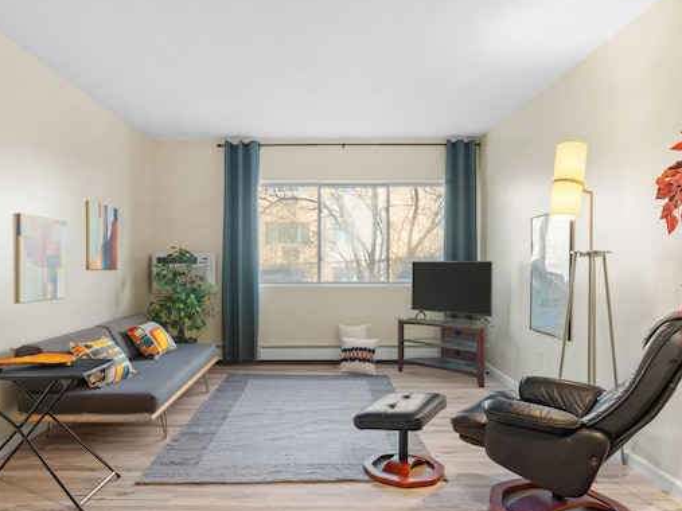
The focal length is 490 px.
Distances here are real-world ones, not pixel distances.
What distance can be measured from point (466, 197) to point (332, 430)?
3.42 m

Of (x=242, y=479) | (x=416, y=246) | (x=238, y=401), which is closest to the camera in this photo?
(x=242, y=479)

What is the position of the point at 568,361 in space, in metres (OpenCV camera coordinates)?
(1.77, 0.83, 3.86)

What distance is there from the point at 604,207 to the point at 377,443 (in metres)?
2.23

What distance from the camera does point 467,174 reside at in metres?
5.92

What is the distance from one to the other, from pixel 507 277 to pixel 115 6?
4.23 m

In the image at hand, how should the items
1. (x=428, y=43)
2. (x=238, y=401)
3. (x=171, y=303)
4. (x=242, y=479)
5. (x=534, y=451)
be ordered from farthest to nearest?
1. (x=171, y=303)
2. (x=238, y=401)
3. (x=428, y=43)
4. (x=242, y=479)
5. (x=534, y=451)

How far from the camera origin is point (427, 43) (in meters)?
3.39

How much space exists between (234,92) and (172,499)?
3.25 m

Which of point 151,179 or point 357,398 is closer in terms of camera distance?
point 357,398

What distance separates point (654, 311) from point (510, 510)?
141 cm

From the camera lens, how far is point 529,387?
9.67ft

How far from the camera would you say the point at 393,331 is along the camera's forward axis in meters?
6.05

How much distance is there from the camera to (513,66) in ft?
12.5

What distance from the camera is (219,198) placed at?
5931mm

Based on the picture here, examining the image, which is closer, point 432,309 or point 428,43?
point 428,43

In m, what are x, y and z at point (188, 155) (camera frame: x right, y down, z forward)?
(-1.87, -1.23, 5.92)

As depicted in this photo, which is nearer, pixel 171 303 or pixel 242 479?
pixel 242 479

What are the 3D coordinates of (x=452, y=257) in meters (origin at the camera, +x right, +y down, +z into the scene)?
(1.32, 0.03, 5.85)

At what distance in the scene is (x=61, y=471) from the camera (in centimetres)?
285

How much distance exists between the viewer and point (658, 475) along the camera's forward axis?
2826 millimetres

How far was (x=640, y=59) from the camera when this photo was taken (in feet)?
10.0

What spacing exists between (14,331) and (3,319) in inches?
5.7
